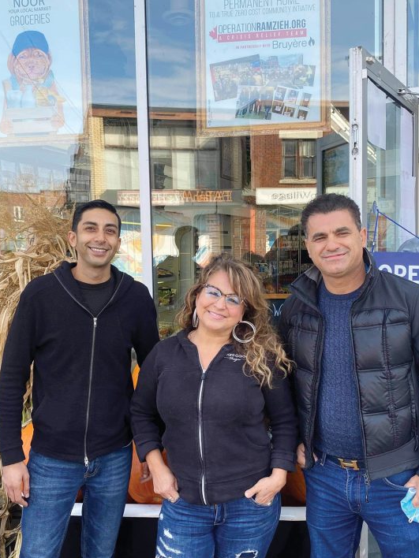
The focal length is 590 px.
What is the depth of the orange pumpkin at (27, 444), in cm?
297.1
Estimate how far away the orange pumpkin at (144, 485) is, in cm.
290.8
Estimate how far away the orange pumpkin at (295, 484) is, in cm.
288.9
